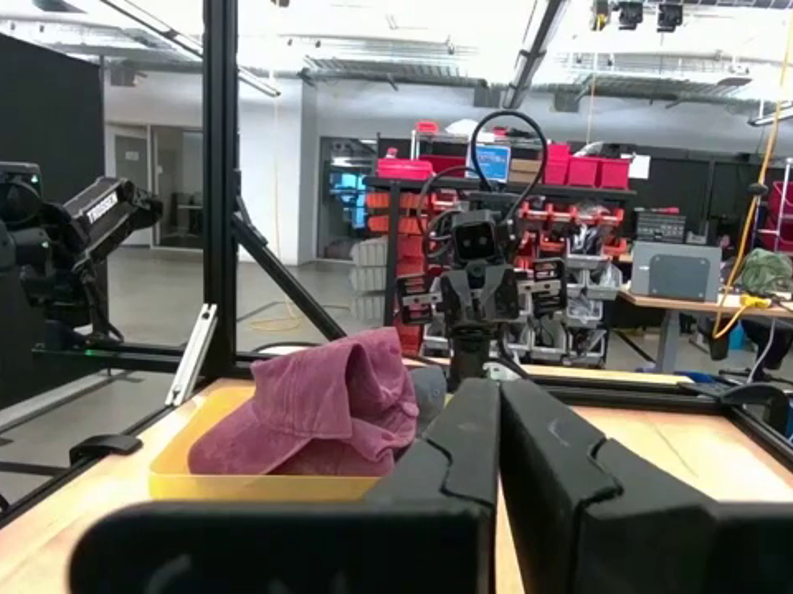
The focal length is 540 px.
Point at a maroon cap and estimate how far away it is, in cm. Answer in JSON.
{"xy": [326, 421], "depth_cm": 37.2}
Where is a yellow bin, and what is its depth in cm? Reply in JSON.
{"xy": [174, 484], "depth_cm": 37.7}
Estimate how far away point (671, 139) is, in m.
4.09
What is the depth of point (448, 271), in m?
0.57
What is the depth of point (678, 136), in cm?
408.9
